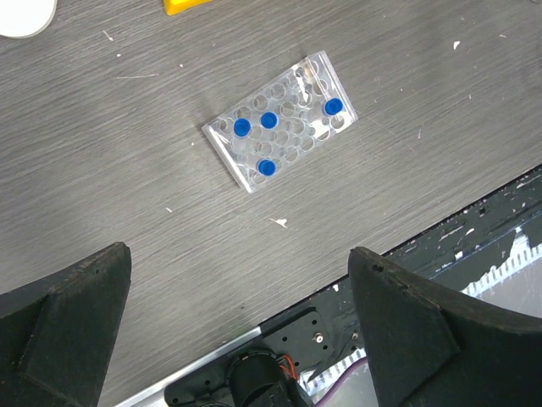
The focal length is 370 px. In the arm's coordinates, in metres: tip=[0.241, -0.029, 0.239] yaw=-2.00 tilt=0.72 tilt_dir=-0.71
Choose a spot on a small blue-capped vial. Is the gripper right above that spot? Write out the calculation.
Small blue-capped vial: at (243, 126)
Going straight down, the gripper lands at: (188, 182)
Offset right in the image ≈ 0.036 m
Offset up in the image ≈ 0.053 m
Image right, in the arm's axes = (cos(yaw), sin(yaw)) = (cos(-2.00), sin(-2.00)) = (-0.416, -0.909)
Image up, in the arm's axes = (-sin(yaw), cos(yaw)) = (0.909, -0.416)
Move = offset right × image right + offset up × image up = 0.036 × (-0.416, -0.909) + 0.053 × (0.909, -0.416) = (0.033, -0.055) m
New position = tip + move = (0.241, -0.029) + (0.033, -0.055) = (0.274, -0.084) m
Distance to move = √(0.033² + (-0.055)²) = 0.064 m
Lined up (within 0.02 m)? 0.064 ≥ 0.02, so no
